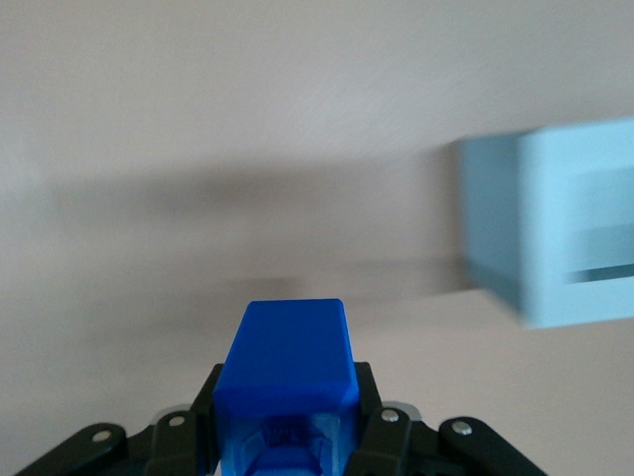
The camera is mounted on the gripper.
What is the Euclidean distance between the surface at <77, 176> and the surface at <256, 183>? 10.8 cm
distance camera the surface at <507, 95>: 23.1 cm
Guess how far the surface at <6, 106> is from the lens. 22.6 cm
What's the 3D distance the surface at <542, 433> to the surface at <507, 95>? 23.6 cm
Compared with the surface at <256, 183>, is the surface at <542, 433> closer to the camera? nope
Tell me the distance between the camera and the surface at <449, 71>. 22.8 cm
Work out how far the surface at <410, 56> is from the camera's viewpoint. 22.6 cm
